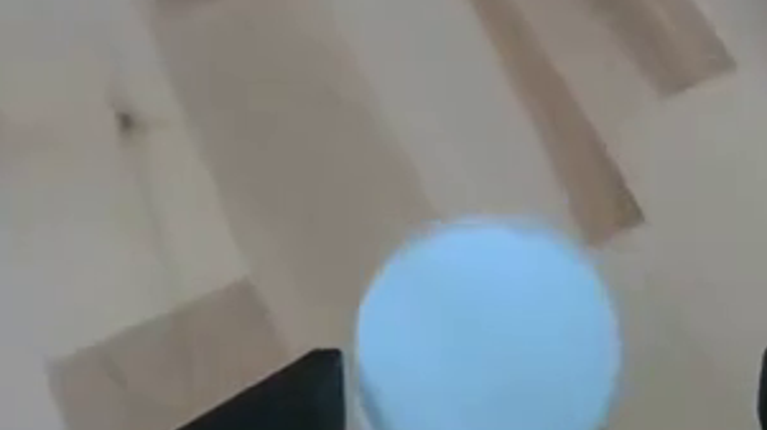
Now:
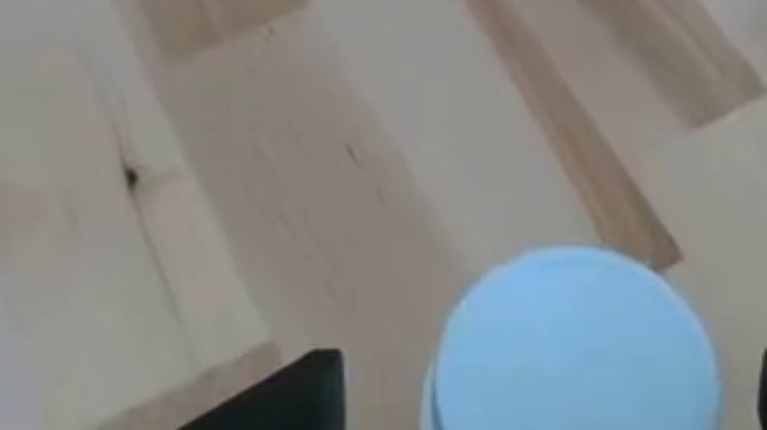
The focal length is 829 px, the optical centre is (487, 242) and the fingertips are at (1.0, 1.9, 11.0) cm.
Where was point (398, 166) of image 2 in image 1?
[379, 120]
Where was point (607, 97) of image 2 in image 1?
[581, 62]
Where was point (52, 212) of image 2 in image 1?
[49, 150]
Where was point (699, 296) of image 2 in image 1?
[662, 259]
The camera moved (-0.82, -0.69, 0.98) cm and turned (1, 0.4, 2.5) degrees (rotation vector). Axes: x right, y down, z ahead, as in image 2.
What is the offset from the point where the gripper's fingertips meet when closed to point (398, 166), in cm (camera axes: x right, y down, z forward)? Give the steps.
Same point in image 1: (379, 120)
Lens distortion: small
Without the rotation = (379, 120) rotated by (-1, -0.4, -2.5) degrees = (368, 140)
Disparity in x = 368 - 398 = -30 px
Pixels from centre = 368 - 487 = -119 px
Depth = (focal length · move right - pixels from centre · move ahead) / disparity = (829 · (-0.82) - (-119) · 0.98) / (-30) = (-679.78 - (-116.62)) / (-30) = -563.16 / (-30) = 18.8 cm
Right of the camera = (x - centre x) · depth / focal length = (398 - 487) · 18.8 / 829 = -2.0 cm
Down from the camera = (y - centre y) · depth / focal length = (166 - 242) · 18.8 / 829 = -1.7 cm
Offset = (right, down, depth) - fingertips = (-2.0, -1.7, 18.8) - (1.0, 1.9, 11.0) = (-3.0, -3.6, 7.8) cm
Between the fingers? no
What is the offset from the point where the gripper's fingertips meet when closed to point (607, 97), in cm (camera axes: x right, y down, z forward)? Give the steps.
Same point in image 1: (581, 62)
Lens distortion: small
Without the rotation = (581, 62) rotated by (-1, -0.4, -2.5) degrees = (567, 73)
Disparity in x = 567 - 607 = -40 px
Pixels from centre = 567 - 487 = 80 px
Depth = (focal length · move right - pixels from centre · move ahead) / disparity = (829 · (-0.82) - 80 · 0.98) / (-40) = (-679.78 - 78.4) / (-40) = -758.18 / (-40) = 19.0 cm
Right of the camera = (x - centre x) · depth / focal length = (607 - 487) · 19.0 / 829 = 2.8 cm
Down from the camera = (y - centre y) · depth / focal length = (97 - 242) · 19.0 / 829 = -3.3 cm
Offset = (right, down, depth) - fingertips = (2.8, -3.3, 19.0) - (1.0, 1.9, 11.0) = (1.8, -5.2, 8.0) cm
Between the fingers? no
